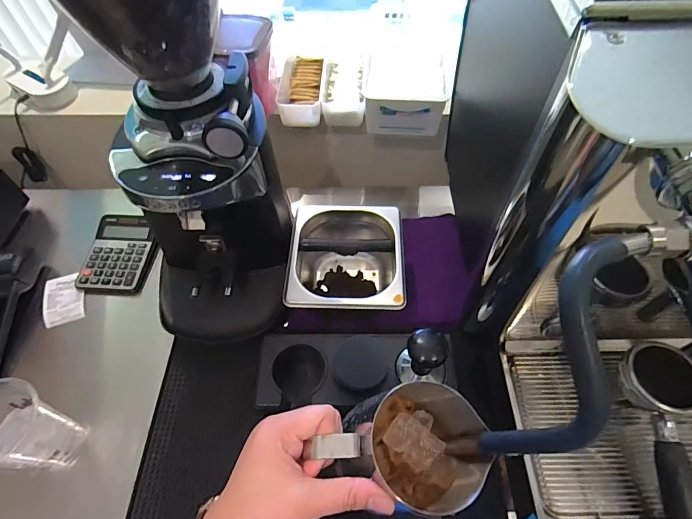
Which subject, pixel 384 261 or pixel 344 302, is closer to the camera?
pixel 344 302

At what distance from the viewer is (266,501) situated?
250mm

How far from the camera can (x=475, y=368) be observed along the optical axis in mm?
531

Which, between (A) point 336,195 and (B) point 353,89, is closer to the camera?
(B) point 353,89

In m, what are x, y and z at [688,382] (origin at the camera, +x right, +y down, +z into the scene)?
(0.327, 0.118, 0.383)

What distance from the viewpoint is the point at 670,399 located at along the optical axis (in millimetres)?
381

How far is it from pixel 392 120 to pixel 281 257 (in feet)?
0.990

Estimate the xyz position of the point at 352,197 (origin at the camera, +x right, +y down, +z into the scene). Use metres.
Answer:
(0.016, -0.142, 0.920)

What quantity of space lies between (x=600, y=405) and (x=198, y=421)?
1.638 feet

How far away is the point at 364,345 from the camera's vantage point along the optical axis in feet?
1.592

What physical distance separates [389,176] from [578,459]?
0.603 metres

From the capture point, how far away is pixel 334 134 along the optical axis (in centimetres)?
78.1

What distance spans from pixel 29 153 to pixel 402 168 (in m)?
0.765

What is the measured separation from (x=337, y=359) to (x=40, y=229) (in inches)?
26.92

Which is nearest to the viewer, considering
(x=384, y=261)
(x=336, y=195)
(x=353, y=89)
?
(x=384, y=261)

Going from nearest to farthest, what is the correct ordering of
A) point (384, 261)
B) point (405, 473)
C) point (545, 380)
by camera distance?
point (405, 473)
point (545, 380)
point (384, 261)

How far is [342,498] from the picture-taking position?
0.827 ft

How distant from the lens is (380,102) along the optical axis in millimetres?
644

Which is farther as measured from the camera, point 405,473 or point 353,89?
point 353,89

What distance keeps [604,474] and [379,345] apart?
0.263 meters

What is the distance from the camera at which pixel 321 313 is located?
602mm

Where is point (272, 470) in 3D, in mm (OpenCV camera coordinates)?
(-47, 135, 256)

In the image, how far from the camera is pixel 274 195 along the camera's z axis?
53.8cm
